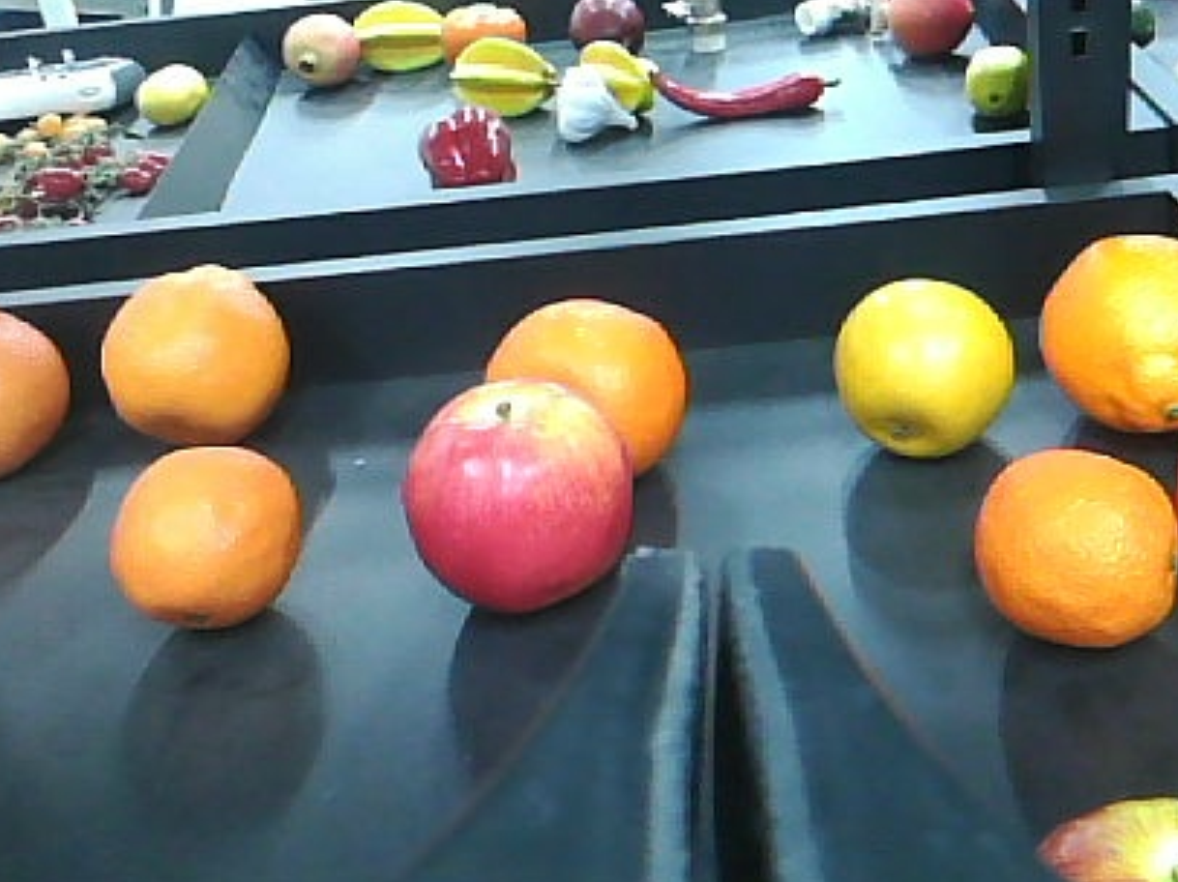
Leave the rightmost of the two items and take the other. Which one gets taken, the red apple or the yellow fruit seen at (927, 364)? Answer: the red apple
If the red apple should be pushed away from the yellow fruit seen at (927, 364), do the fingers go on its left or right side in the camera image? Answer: right
